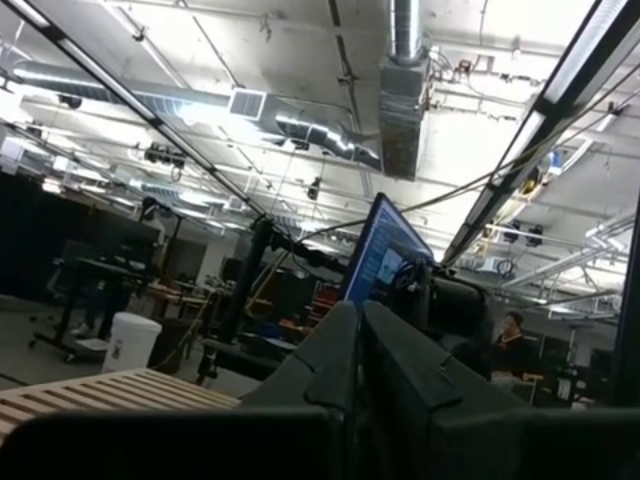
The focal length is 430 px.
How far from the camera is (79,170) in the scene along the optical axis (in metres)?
5.450

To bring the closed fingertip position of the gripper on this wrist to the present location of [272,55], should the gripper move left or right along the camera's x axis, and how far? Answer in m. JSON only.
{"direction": "left", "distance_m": 0.389}

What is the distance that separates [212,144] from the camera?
5.256 meters

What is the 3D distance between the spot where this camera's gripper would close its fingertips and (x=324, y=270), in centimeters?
135.3

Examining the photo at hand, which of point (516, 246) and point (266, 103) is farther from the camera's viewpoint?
point (516, 246)

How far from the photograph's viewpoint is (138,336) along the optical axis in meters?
3.579

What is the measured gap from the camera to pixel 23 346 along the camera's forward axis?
4.012 meters

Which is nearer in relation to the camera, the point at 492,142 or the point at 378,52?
the point at 378,52

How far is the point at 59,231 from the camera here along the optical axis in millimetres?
5024

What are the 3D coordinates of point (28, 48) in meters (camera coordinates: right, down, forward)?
(-3.012, -1.978, 4.435)

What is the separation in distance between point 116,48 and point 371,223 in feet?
12.491

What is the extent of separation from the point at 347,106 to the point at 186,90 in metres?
1.531

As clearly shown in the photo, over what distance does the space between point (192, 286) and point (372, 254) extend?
4.334m

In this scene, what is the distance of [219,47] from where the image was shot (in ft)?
11.685

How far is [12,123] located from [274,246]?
5215 mm

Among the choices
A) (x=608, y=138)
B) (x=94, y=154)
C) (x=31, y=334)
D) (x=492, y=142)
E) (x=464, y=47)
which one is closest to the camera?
(x=464, y=47)

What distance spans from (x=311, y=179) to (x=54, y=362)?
3.269m

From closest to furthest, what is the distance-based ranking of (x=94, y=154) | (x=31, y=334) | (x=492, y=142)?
1. (x=492, y=142)
2. (x=31, y=334)
3. (x=94, y=154)

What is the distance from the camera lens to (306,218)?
540.0 cm

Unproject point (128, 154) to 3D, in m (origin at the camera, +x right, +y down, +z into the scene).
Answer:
(-2.427, -1.090, 5.466)

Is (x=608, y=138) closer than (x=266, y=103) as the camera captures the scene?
Yes

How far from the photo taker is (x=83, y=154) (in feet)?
17.973

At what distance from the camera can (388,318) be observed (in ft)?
0.307

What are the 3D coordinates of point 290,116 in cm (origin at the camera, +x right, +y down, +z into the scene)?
(-26.9, -110.6, 388.8)

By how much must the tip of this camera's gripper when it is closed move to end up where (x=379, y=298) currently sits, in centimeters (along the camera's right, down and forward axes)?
(16.7, 15.3, 117.9)

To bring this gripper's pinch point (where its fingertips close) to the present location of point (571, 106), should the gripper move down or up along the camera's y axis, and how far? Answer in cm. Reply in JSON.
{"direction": "up", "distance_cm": 59.9}

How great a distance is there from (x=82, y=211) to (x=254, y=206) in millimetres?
2034
